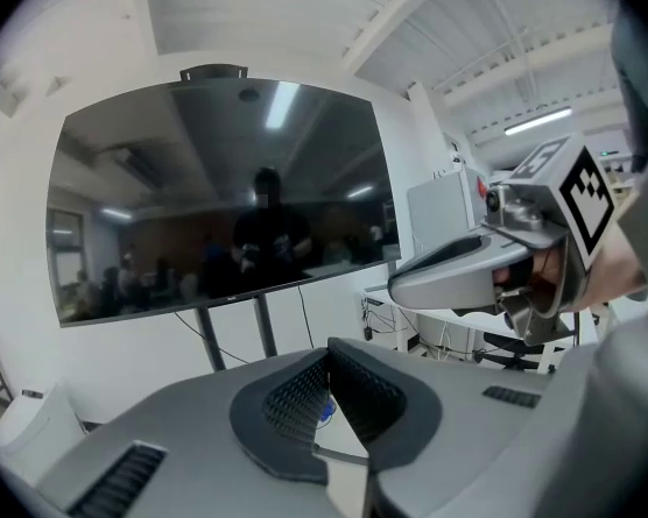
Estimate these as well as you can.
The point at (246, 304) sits 36 inches from the camera.
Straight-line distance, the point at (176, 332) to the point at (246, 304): 17 inches.
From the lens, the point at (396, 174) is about 57 inches away.
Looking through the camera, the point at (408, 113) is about 61 inches away.
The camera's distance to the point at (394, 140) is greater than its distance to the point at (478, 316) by 36 inches.
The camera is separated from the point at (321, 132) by 20 inches.
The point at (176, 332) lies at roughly 30 inches from the camera.
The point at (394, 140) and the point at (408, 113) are 24 inches apart.
